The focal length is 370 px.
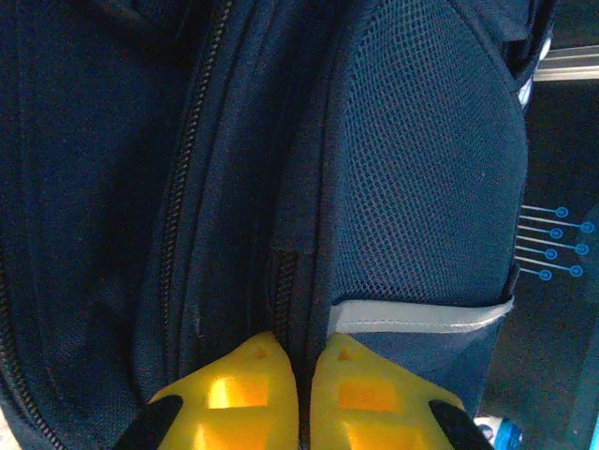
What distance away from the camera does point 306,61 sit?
0.295 ft

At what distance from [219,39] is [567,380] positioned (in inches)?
29.25

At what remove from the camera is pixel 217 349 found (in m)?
0.101

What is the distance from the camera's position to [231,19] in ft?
0.270

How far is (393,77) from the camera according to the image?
98 millimetres

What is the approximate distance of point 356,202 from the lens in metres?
0.097

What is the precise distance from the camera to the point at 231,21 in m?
0.082

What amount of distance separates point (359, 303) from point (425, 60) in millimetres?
72

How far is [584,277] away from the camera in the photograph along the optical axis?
591 mm

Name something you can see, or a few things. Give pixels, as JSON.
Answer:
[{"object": "mesh pocket", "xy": [420, 169]}]

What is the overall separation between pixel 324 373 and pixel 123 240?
74 mm

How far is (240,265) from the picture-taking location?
0.326 feet

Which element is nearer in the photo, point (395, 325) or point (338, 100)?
point (338, 100)

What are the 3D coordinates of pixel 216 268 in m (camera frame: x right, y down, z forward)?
(-0.022, 0.012, 0.096)

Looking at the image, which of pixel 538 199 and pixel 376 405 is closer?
pixel 376 405

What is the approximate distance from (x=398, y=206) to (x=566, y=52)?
71.8 centimetres

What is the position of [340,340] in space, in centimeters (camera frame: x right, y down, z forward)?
(1.0, 2.7, 8.6)
